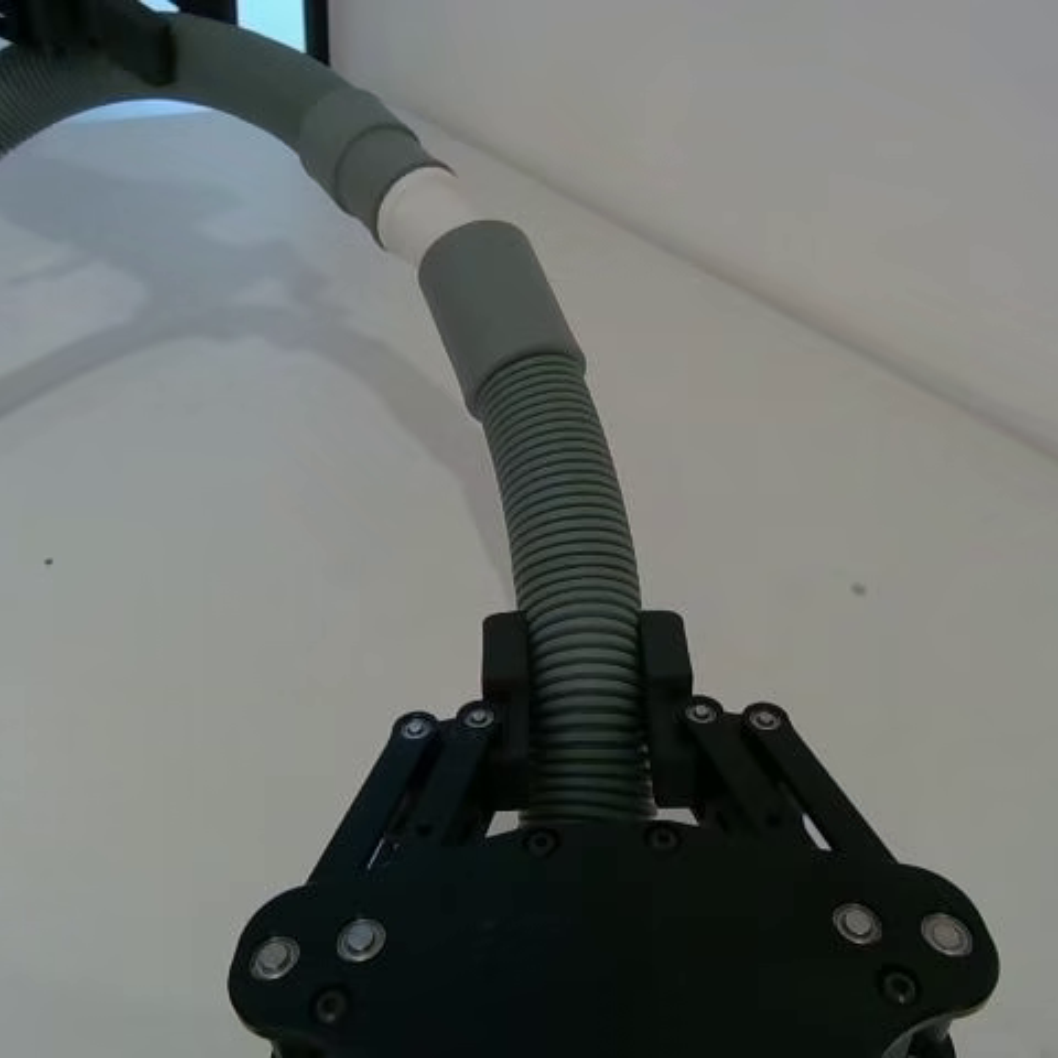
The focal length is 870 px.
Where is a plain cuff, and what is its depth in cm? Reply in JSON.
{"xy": [492, 311], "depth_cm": 18.9}
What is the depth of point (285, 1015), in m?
0.097
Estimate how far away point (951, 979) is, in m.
0.099
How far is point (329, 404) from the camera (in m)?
0.389
